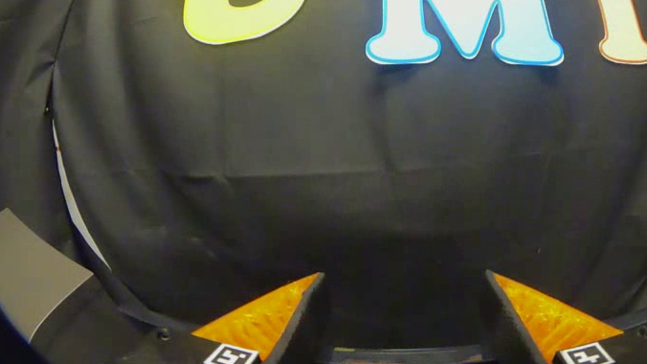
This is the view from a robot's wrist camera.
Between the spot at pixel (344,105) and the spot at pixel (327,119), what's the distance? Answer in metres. About 0.037 m
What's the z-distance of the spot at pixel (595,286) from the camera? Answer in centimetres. About 51.9 cm
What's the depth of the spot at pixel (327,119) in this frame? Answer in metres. About 0.512 m
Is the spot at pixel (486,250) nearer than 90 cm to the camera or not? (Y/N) Y
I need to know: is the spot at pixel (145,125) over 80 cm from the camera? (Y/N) N
